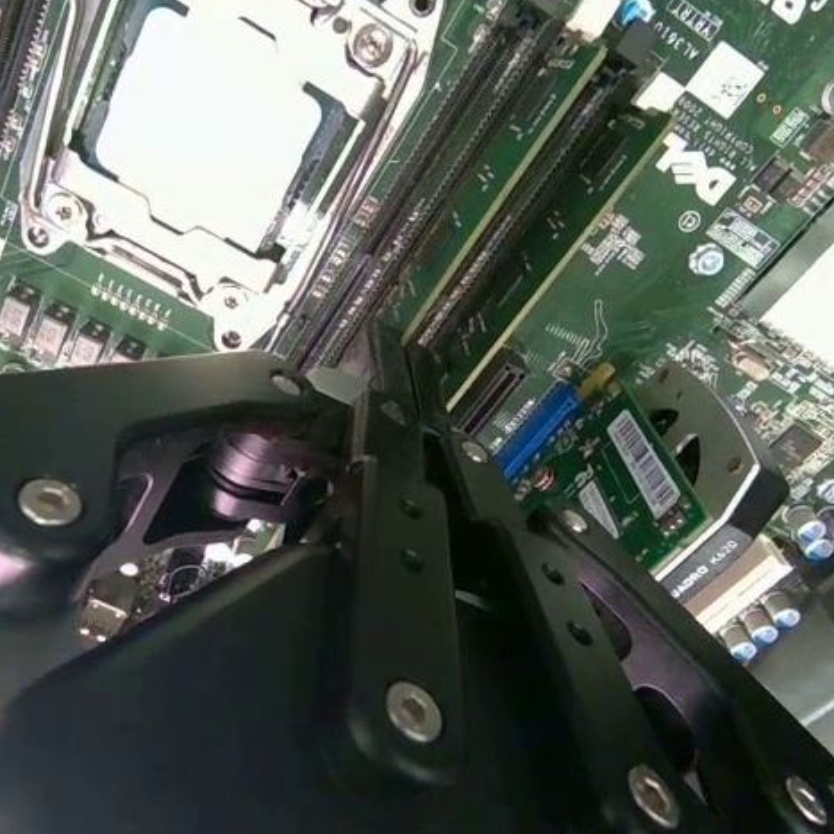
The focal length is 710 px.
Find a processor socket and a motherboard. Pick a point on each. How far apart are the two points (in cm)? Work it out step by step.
Processor socket: pixel (231, 109), depth: about 15.9 cm
Motherboard: pixel (584, 183), depth: about 15.3 cm
Offset in the image plane: about 8.0 cm
Depth offset = 15.9 - 15.3 = 0.6 cm
Straight-line distance = sqrt(offset in the image plane^2 + depth offset^2) = sqrt(8.0^2 + 0.6^2) = 8.0 cm
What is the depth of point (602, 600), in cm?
11.0
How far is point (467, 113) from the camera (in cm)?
16.1
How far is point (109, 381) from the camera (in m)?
0.095
